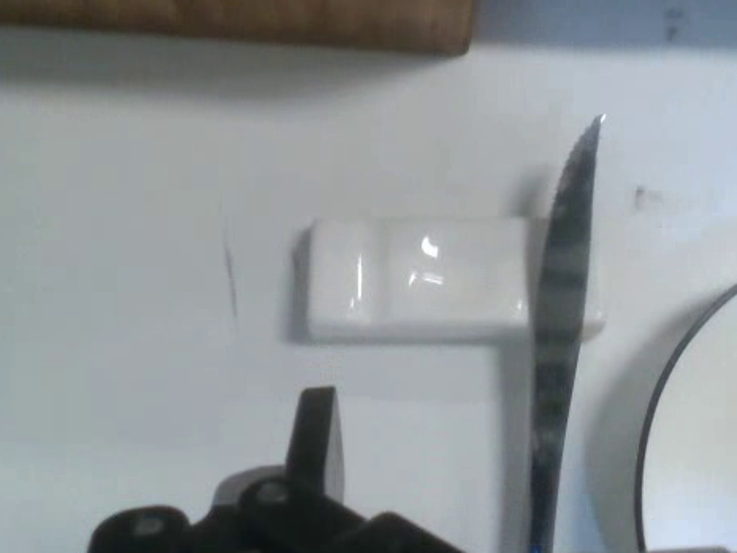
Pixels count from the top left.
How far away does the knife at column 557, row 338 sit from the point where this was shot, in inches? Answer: about 13.0 inches
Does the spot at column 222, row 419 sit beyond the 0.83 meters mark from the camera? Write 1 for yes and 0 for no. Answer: 0
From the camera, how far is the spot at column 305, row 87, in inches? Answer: about 14.8 inches
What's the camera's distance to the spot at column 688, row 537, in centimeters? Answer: about 32.3 centimeters
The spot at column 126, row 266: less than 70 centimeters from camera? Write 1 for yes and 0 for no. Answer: 1
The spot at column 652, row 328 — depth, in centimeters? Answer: about 35.0 centimeters
